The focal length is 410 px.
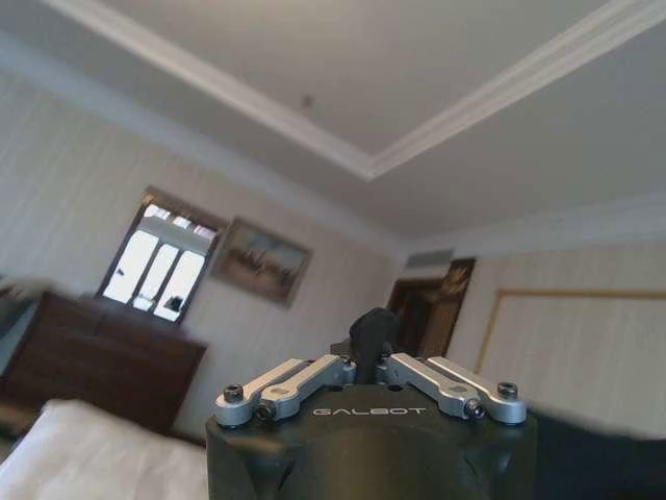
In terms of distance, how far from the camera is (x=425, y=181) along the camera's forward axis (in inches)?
112.32

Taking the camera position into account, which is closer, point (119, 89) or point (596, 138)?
point (596, 138)

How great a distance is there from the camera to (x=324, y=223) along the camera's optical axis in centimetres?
400.8

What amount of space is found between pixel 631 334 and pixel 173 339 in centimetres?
281.8

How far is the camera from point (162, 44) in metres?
2.601

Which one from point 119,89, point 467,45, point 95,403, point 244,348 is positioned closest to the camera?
point 467,45

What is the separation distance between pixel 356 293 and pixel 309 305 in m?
0.501

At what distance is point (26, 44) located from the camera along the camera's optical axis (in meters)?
3.027

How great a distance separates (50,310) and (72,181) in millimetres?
1086

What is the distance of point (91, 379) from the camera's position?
280.3cm

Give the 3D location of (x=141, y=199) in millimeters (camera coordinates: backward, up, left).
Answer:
(-3417, 454, 1614)

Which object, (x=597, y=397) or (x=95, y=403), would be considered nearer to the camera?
(x=597, y=397)

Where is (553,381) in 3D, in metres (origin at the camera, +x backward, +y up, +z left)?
(-2.172, -0.682, -1.165)

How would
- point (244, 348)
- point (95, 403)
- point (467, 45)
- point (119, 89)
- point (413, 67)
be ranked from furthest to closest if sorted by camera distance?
point (244, 348) > point (119, 89) > point (95, 403) > point (413, 67) > point (467, 45)

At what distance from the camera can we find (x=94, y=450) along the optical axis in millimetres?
1293

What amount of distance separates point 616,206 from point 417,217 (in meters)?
1.522

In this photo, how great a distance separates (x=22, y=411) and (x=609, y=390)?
2.548 metres

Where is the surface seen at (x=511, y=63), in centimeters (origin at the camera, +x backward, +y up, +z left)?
(-176.7, 82.5, -76.6)

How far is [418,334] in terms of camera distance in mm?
3648

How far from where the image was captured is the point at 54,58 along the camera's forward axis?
309.2 centimetres

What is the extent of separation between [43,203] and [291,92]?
215.4 cm

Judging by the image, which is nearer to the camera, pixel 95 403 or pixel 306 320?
pixel 95 403

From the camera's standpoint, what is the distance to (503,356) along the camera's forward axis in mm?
2546
